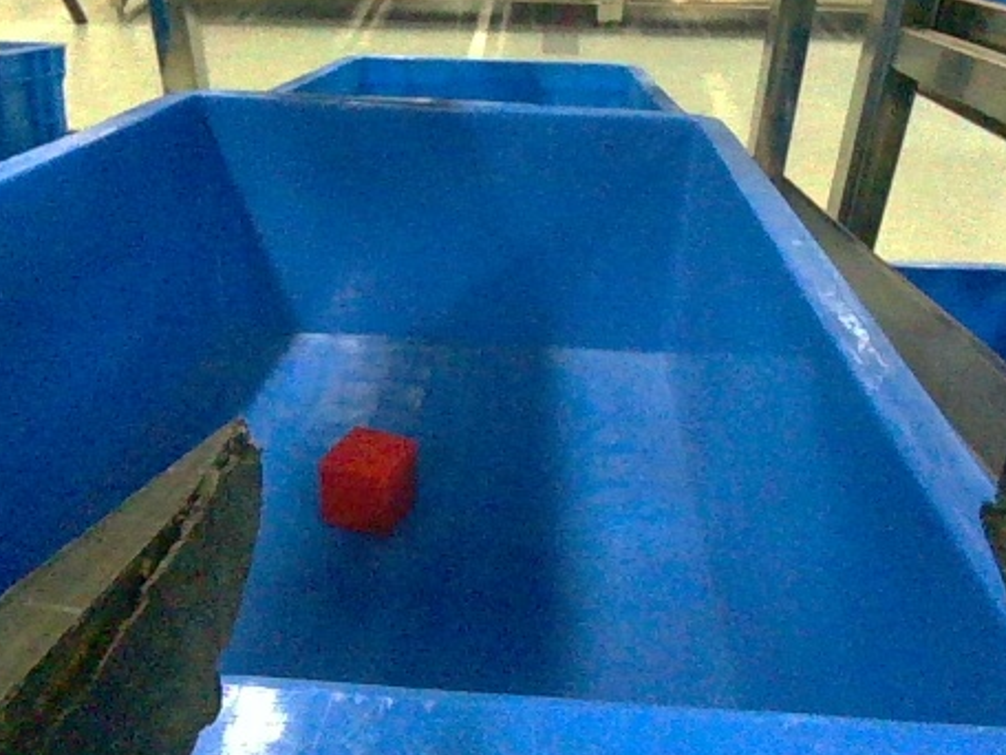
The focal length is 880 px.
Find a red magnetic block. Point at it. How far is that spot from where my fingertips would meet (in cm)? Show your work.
Where the fingertips would meet: at (628, 460), depth ≈ 10.1 cm
Red magnetic block: at (369, 466), depth ≈ 41.8 cm
Ahead = object depth - fingertip depth = 41.8 - 10.1 = 31.7 cm
Right of the fingertips ≈ -9.5 cm
Down from the fingertips ≈ 7.5 cm
Straight-line distance = sqrt(ahead^2 + right^2 + down^2) = sqrt(31.7^2 + (-9.5)^2 + 7.5^2) = 33.9 cm
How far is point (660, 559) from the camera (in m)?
0.421
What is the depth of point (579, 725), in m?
0.135
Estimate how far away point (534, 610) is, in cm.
38.9
